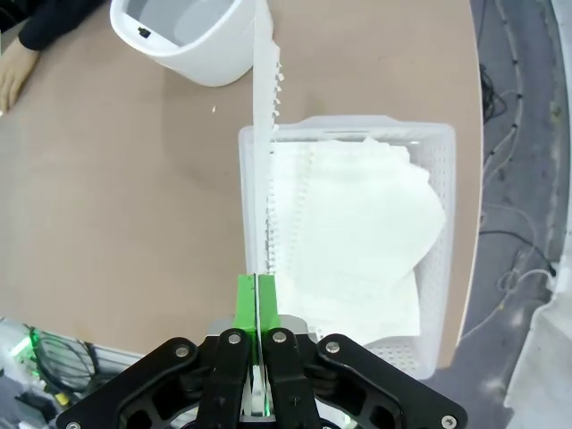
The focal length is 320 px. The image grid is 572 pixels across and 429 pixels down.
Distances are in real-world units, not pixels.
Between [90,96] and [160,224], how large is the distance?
9.12 inches

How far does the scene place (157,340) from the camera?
442 mm

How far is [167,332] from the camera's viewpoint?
0.44 meters

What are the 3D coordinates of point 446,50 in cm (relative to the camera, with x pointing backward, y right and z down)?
(-32.9, 19.5, -21.0)

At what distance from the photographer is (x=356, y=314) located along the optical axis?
392 millimetres

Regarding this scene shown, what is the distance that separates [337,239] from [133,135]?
303 millimetres

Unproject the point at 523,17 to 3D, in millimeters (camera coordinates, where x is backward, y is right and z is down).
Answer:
(-996, 1089, -943)

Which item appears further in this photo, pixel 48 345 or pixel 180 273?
pixel 48 345

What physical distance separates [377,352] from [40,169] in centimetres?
60.1

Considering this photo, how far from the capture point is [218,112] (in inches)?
14.91

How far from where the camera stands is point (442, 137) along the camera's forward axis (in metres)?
0.30

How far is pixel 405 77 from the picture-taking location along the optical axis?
34.3 centimetres

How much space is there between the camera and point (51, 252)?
1.492 feet

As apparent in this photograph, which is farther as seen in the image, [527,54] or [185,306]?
[527,54]

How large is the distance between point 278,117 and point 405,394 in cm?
34.2

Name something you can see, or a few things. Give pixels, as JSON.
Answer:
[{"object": "paper", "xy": [263, 107]}]

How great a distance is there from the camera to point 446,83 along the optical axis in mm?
337

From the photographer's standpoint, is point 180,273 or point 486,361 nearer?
point 180,273
